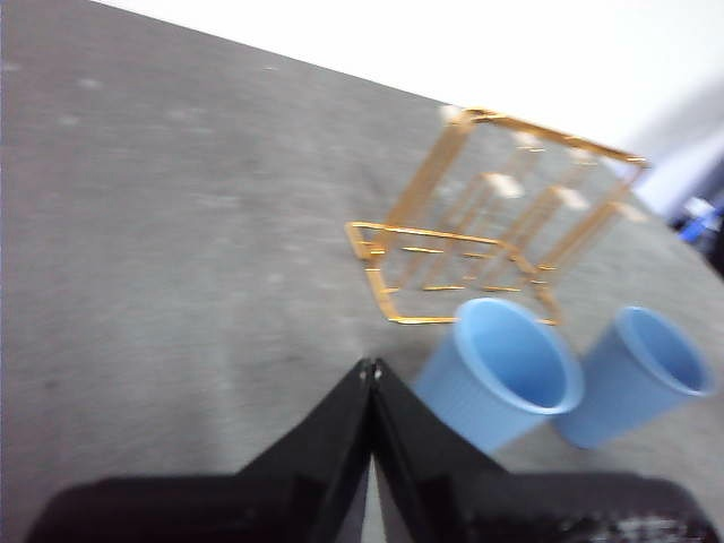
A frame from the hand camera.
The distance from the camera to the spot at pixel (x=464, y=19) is 799 millimetres.
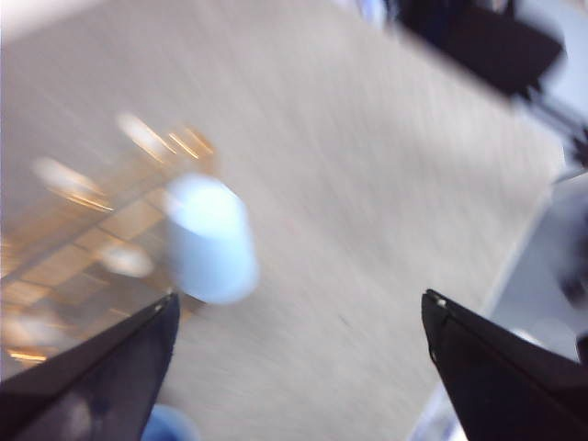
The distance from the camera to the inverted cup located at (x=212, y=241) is 365 millimetres.
